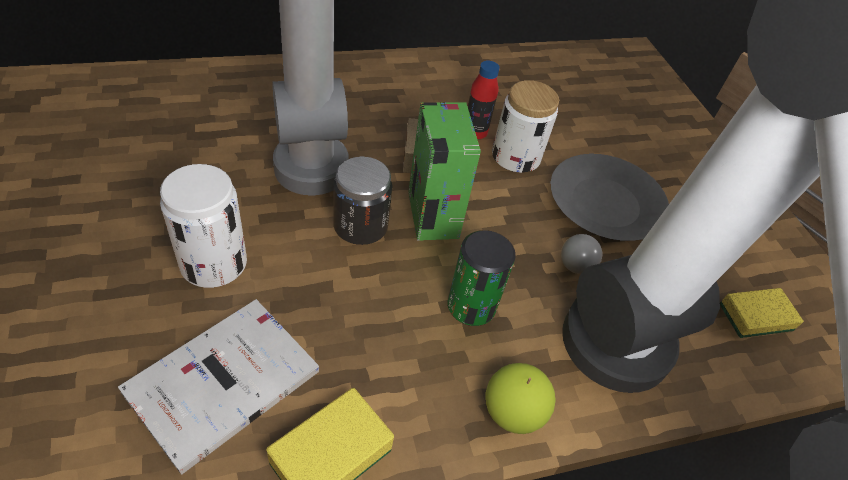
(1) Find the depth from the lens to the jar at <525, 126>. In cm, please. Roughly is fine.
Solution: 94cm
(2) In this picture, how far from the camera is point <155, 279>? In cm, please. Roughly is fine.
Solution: 81cm
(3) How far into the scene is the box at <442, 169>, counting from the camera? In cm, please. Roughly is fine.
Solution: 80cm
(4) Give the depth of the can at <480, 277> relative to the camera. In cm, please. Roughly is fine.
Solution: 73cm
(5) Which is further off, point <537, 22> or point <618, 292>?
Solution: point <537, 22>
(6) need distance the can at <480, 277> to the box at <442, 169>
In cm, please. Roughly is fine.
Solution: 15cm
